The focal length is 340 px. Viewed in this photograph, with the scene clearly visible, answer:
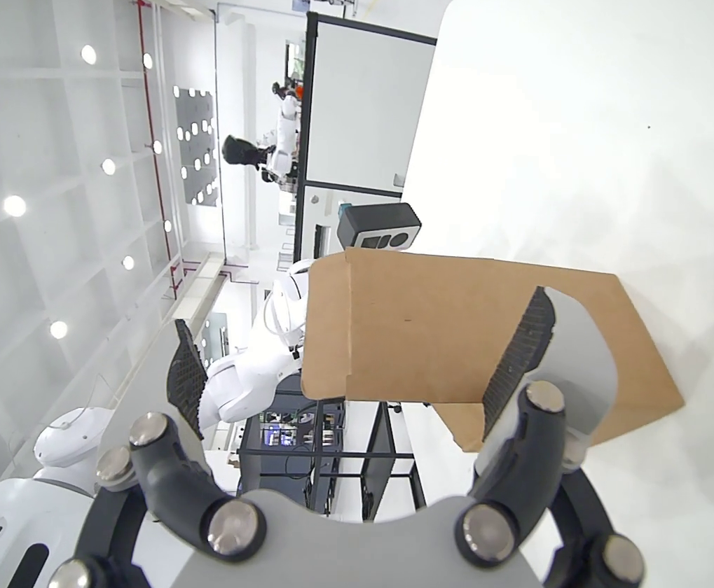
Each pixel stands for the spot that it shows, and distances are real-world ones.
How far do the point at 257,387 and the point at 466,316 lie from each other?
448mm

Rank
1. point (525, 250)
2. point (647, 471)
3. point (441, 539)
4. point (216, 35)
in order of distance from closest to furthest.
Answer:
point (441, 539), point (647, 471), point (525, 250), point (216, 35)

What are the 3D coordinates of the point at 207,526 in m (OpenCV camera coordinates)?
(-0.027, 0.042, 0.060)

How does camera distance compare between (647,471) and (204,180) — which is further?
(204,180)

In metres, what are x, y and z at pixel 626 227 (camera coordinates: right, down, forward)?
(0.156, -0.039, 0.184)

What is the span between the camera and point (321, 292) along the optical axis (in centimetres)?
15.8

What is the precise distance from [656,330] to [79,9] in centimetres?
583.2

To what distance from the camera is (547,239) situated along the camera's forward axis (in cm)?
25.0

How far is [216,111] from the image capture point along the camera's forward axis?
17.588ft

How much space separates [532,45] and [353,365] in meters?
0.335

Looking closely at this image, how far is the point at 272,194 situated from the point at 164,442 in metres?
6.024

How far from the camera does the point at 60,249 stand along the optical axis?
3930 millimetres

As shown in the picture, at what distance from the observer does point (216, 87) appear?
5253 millimetres

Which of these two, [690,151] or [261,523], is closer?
[261,523]

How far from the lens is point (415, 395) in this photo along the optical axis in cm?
13.0

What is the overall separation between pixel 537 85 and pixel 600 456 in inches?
11.44

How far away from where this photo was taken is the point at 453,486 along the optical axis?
35.7 cm

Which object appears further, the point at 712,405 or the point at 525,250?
the point at 525,250

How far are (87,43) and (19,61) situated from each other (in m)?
0.963

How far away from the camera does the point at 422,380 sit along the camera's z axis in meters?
0.133

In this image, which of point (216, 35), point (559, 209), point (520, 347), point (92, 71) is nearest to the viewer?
point (520, 347)

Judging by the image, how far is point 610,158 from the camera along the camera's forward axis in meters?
0.197

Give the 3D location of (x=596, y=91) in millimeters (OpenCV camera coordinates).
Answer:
(161, -137, 211)
